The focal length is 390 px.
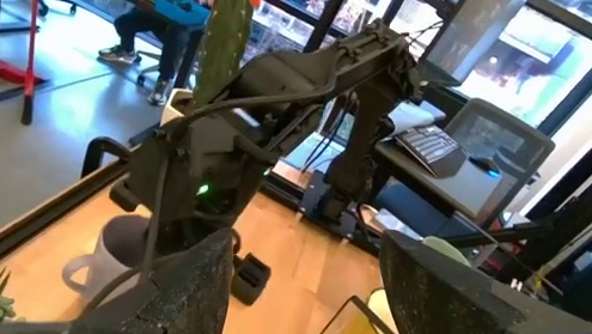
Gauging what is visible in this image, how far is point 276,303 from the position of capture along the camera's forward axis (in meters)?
0.58

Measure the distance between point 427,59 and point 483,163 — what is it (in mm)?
747

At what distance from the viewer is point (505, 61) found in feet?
11.04

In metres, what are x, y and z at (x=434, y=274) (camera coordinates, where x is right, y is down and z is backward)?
(0.027, 0.021, -0.078)

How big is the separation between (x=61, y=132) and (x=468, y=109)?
2.23m

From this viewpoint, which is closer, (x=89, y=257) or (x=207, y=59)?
(x=89, y=257)

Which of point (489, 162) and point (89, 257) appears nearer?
point (89, 257)

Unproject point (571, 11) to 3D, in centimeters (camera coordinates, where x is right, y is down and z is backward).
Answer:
(211.7, -120.0, -314.7)

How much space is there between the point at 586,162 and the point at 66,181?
3.25 meters

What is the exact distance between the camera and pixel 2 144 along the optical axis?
5.699ft

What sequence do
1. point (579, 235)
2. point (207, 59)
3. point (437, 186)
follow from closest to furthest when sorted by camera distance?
point (207, 59) < point (579, 235) < point (437, 186)

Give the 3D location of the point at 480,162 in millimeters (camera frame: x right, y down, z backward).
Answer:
(734, -18, -1601)

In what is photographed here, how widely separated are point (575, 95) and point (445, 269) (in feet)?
12.97

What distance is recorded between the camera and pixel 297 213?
0.81m

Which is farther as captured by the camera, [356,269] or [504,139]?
[504,139]

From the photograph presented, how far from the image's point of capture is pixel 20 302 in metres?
0.40

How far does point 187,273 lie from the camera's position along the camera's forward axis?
2.92 inches

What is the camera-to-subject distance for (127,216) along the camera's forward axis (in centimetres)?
45.5

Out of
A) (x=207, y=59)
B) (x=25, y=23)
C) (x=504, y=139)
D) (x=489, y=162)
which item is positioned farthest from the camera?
(x=25, y=23)

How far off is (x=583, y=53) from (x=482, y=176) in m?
2.58

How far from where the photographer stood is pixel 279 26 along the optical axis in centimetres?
351.2

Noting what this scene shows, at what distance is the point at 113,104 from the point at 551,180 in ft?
10.75

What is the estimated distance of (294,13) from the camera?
3.46m
